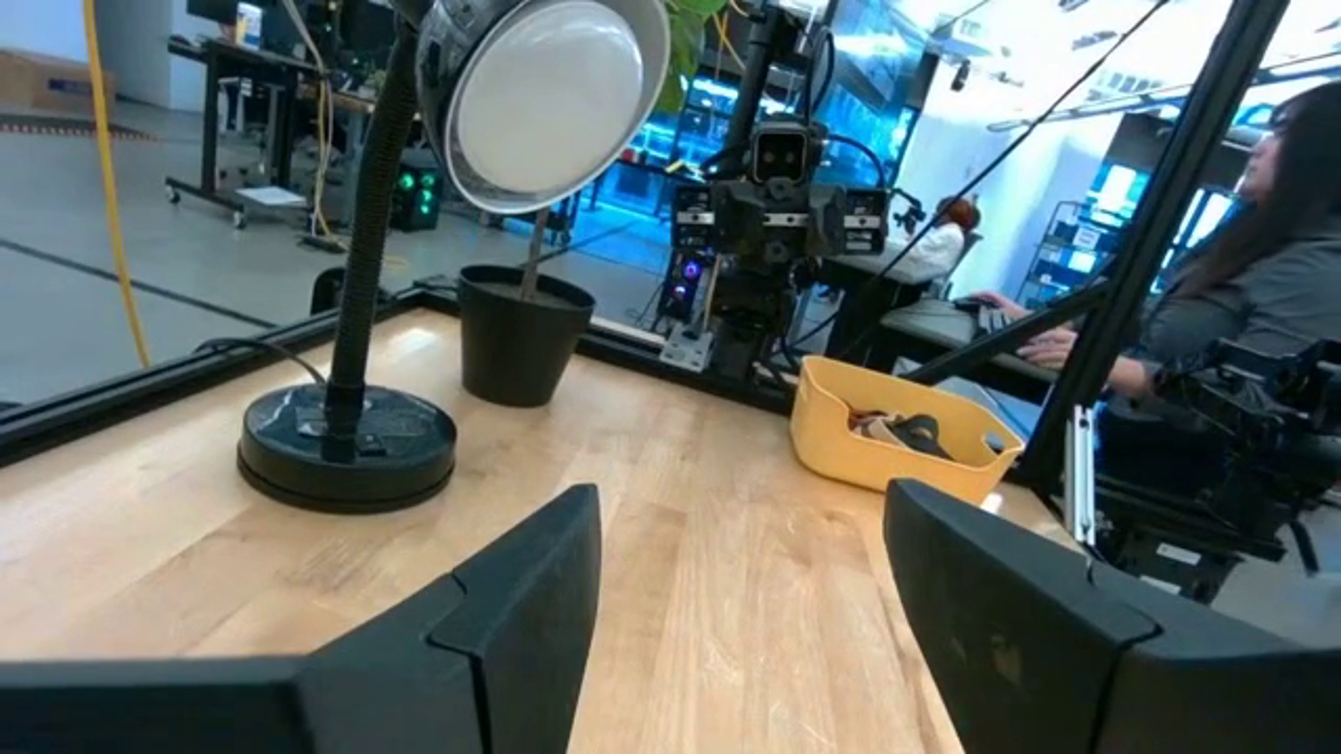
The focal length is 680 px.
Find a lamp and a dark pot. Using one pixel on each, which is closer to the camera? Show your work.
Lamp: at (529, 76), depth ≈ 28.8 cm
Dark pot: at (518, 334), depth ≈ 55.1 cm
Compare the depths: 28.8 < 55.1
Closer: lamp
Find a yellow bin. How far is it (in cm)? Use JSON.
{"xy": [845, 457], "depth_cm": 61.2}
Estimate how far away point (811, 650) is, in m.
0.388
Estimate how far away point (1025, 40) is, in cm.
439.2
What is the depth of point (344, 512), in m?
0.382
